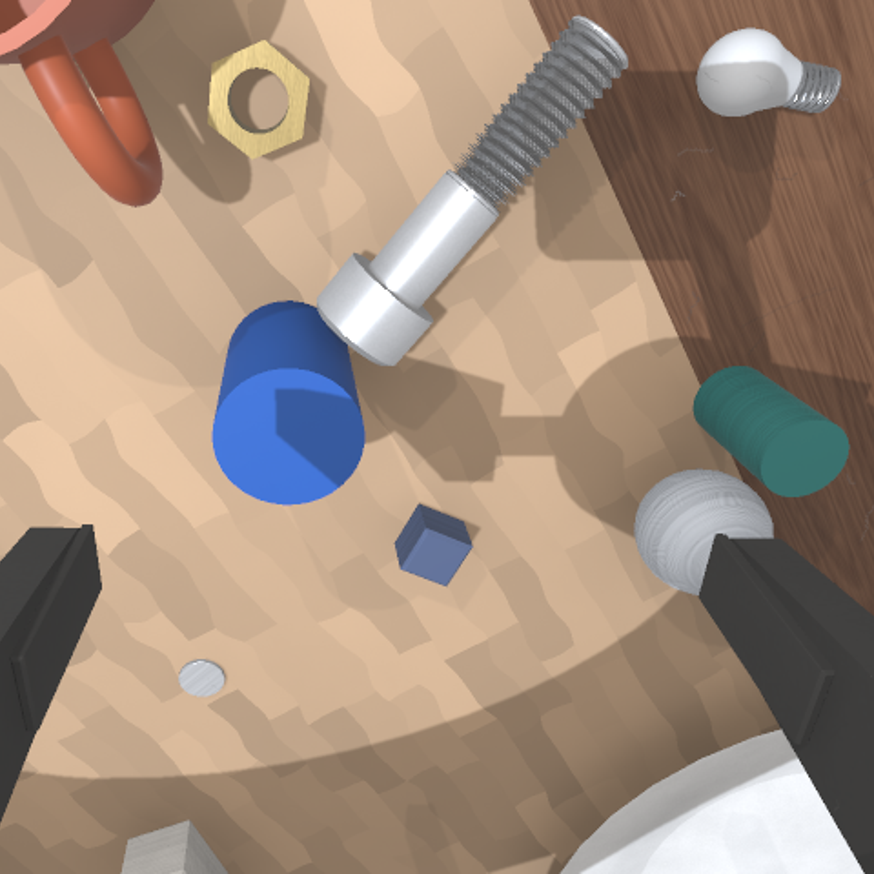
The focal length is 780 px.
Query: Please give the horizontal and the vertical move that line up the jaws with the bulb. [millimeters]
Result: 101 to the right, 61 up
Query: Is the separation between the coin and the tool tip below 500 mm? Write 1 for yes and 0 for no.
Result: 1
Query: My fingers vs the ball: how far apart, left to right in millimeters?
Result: 104 to the right
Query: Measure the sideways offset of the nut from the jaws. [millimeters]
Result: 40 to the left
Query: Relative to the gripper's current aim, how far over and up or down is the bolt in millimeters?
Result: 25 to the right, 31 up
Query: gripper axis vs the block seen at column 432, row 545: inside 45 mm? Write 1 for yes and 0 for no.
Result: 0
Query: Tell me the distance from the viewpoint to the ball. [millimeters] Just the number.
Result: 250
